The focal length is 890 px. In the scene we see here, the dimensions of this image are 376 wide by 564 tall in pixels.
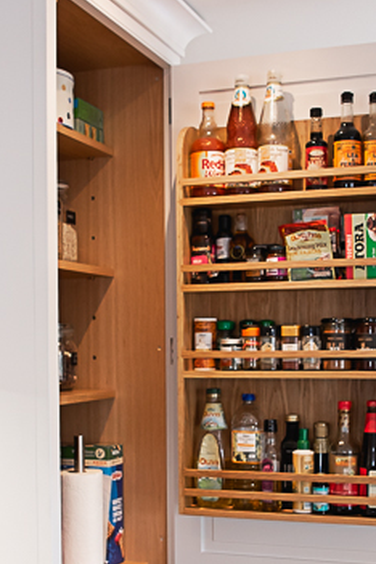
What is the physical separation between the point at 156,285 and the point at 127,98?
1.65 feet

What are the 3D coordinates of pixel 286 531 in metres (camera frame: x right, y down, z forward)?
(0.25, 0.62, 2.16)

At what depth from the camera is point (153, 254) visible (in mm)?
2333

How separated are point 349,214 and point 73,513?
3.10ft

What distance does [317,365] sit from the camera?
6.80ft

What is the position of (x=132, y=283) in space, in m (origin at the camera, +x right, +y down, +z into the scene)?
(-0.15, 0.01, 2.35)

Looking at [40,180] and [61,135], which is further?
[61,135]

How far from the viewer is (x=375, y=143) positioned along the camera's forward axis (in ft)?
6.80

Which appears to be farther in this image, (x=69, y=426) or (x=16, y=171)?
(x=69, y=426)

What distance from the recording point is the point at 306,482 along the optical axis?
2.04 metres

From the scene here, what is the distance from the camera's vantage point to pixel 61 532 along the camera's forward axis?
1951 mm

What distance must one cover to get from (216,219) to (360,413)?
615 mm

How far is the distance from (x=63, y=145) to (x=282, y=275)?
0.64 meters

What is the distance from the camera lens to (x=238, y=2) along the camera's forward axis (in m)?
2.40

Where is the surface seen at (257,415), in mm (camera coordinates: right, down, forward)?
(179, 342, 2241)

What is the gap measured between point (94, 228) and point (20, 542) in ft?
3.12

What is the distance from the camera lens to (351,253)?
2.07m

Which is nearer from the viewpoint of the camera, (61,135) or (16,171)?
(16,171)

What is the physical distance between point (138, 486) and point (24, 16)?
3.85 feet

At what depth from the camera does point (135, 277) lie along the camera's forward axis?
92.5 inches

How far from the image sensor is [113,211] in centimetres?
239
